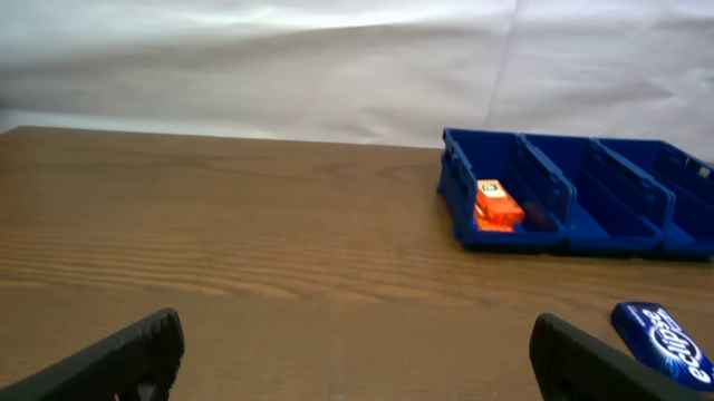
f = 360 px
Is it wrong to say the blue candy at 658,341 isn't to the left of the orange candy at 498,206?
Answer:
no
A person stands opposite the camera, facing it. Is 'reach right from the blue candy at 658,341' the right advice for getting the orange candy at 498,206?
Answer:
yes
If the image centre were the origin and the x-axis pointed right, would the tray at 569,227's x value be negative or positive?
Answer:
positive
